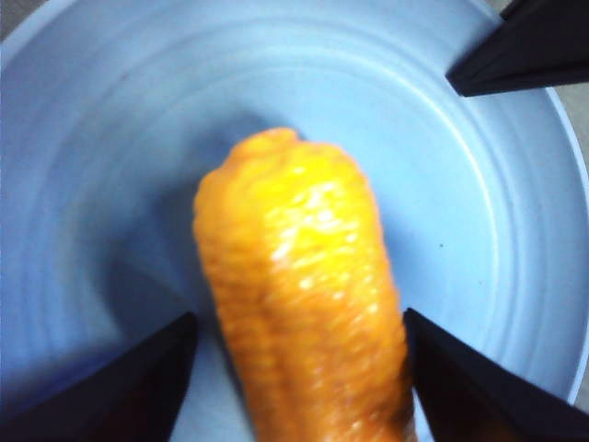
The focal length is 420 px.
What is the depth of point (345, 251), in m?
0.10
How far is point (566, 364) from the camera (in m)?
0.16
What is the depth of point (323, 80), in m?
0.14
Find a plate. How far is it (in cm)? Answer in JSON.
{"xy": [460, 184], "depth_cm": 15.7}
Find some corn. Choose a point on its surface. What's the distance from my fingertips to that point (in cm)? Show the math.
Where the fingertips would meet: at (304, 321), depth ≈ 12.3 cm
Corn: at (294, 304), depth ≈ 9.2 cm
Forward = object depth - fingertip depth = 9.2 - 12.3 = -3.1 cm
Right of the fingertips ≈ -0.2 cm
Down from the fingertips ≈ -1.1 cm
Total distance = √(forward² + right² + down²) = √((-3.1)² + (-0.2)² + (-1.1)²) = 3.3 cm
